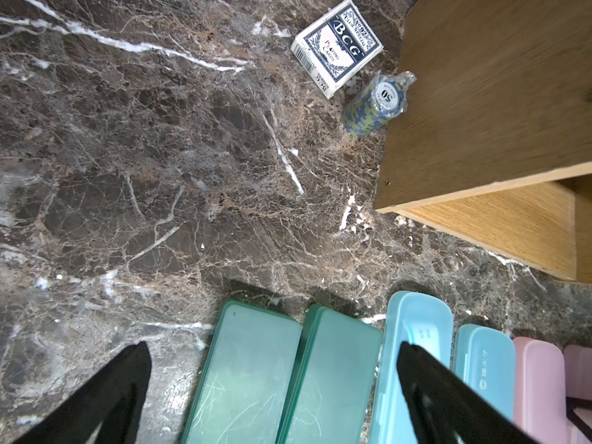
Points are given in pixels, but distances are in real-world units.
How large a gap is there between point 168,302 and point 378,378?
0.708ft

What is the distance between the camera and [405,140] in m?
0.267

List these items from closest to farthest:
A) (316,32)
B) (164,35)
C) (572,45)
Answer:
1. (572,45)
2. (164,35)
3. (316,32)

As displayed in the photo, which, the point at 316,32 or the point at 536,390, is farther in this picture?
the point at 536,390

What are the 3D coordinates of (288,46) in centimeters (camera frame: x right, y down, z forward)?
(-0.9, -18.0, 26.9)

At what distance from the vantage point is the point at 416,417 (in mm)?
91

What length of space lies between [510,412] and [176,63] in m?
0.482

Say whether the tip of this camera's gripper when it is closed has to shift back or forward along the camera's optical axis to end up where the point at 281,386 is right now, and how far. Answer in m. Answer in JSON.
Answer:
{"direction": "forward", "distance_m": 0.105}

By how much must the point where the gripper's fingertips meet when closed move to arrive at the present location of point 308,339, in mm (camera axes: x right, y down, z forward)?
(16, 48, 126)

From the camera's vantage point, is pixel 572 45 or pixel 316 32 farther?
pixel 316 32

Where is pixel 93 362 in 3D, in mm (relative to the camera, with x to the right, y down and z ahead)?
(-153, 99, 179)

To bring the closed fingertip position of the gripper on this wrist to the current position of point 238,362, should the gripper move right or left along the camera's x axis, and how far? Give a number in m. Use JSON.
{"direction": "left", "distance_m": 0.038}

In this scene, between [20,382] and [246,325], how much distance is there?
15.9cm

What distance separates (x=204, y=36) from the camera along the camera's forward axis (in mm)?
236

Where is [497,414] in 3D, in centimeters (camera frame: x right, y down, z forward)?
(5.0, 4.5, 6.8)

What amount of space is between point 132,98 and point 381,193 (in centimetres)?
25.8

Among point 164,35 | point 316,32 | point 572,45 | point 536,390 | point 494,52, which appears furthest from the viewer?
point 536,390

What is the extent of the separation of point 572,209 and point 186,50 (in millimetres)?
533

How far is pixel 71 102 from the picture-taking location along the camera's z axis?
0.190 metres

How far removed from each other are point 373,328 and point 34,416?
0.267 metres

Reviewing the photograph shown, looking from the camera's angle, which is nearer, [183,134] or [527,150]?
[527,150]

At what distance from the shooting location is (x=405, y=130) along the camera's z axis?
272mm

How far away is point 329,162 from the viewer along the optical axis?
0.272 meters

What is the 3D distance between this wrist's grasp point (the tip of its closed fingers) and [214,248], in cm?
14.3

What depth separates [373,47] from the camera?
0.285 metres

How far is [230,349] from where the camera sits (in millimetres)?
191

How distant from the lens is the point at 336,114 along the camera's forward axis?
28.2 centimetres
